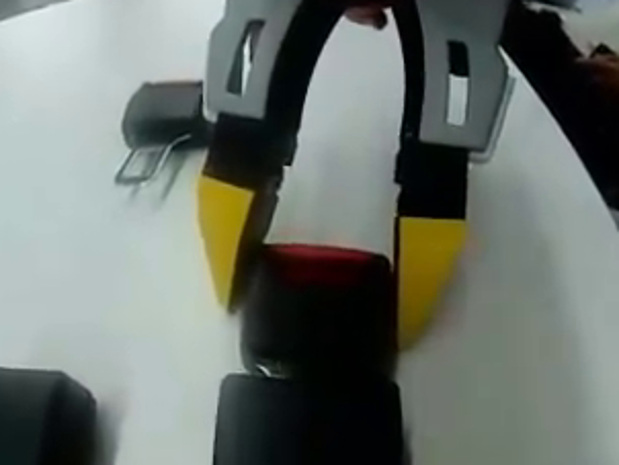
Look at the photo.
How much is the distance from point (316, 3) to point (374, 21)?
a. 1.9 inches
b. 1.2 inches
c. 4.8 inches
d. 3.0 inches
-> a. 1.9 inches
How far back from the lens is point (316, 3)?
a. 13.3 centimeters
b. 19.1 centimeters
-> a. 13.3 centimeters
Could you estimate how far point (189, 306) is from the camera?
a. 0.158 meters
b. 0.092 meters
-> a. 0.158 meters
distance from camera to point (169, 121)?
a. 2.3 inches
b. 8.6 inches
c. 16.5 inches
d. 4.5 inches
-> b. 8.6 inches
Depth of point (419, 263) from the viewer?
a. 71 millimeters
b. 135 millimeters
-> b. 135 millimeters
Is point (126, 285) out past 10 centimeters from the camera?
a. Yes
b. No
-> a. Yes
